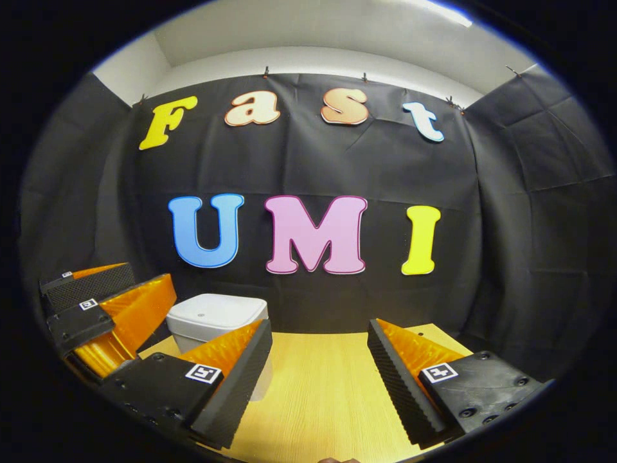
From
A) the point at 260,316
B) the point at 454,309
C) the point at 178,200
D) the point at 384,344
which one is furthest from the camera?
the point at 454,309

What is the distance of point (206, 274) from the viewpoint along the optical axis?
713 millimetres

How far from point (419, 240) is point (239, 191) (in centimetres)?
71.1

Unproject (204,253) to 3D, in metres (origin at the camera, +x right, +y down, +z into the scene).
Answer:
(-0.391, 0.092, 0.695)

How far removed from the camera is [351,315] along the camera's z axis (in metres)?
0.734

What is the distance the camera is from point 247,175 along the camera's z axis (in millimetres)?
693

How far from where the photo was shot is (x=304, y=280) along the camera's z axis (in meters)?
0.720

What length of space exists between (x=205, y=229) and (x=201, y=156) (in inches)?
12.98

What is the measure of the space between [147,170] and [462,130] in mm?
1528

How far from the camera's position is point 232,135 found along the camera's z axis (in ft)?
2.242

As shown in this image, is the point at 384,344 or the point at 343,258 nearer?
the point at 384,344

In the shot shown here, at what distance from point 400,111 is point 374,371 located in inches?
45.28

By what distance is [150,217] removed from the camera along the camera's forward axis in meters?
0.662

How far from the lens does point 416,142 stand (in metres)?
0.699

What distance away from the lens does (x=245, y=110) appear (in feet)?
2.227

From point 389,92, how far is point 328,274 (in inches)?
38.70

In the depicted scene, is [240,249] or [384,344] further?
[240,249]

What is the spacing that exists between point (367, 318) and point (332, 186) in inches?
23.62

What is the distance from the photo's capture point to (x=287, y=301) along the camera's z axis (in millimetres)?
730

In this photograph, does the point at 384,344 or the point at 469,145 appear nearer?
the point at 384,344

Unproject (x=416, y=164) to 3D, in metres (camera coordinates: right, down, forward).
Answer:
(0.435, -0.312, 0.702)

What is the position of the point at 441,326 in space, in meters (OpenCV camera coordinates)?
(0.647, 0.519, 0.736)

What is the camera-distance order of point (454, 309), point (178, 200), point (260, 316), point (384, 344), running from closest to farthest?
point (384, 344)
point (260, 316)
point (178, 200)
point (454, 309)
